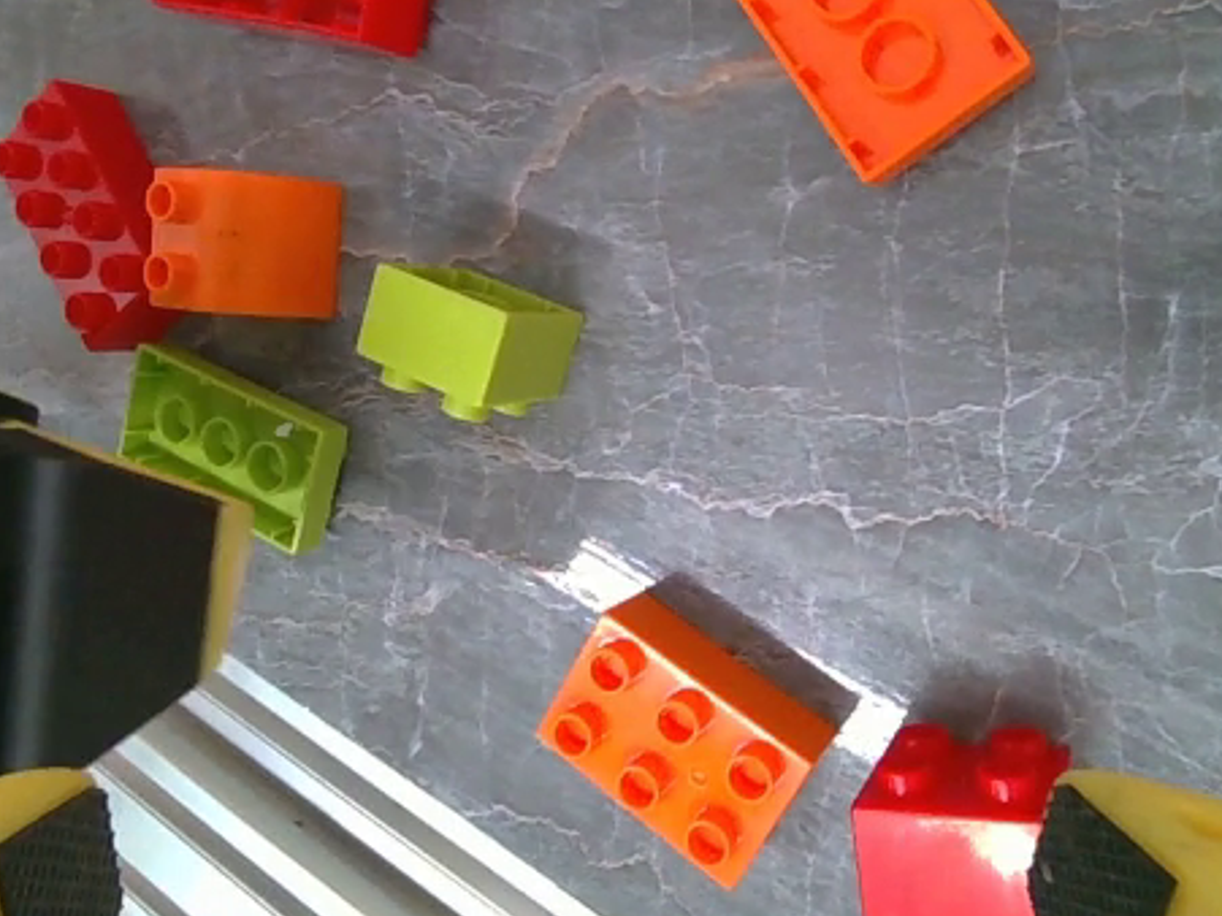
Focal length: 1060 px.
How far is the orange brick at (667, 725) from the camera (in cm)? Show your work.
Physical size ≈ 4.6 cm
Opposite edges: (577, 661), (784, 810)
Size in the image = √((784 - 577)² + (810 - 661)²) = 255 px
Depth = focal length · physical size / size in the image = 1060 · 4.6 / 255 = 19.1 cm
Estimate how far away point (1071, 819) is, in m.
0.087
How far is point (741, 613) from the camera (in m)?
0.211
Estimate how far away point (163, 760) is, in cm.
29.7
